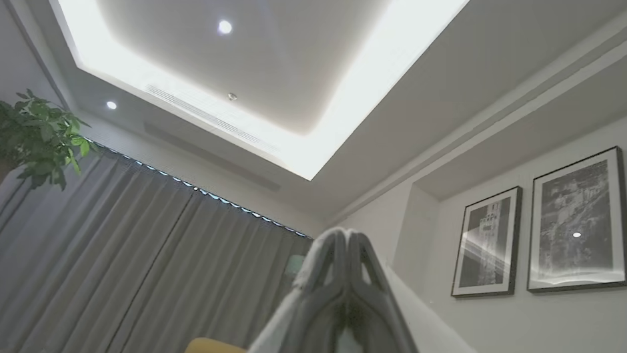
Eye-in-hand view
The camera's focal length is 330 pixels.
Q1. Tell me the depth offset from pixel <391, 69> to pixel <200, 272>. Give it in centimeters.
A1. Around 132 centimeters deeper.

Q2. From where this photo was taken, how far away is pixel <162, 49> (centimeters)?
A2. It's roughly 272 centimeters from the lens.

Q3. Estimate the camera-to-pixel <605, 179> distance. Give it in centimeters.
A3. Estimated at 123 centimeters.

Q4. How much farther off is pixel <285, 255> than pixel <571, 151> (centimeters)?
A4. By about 229 centimeters.

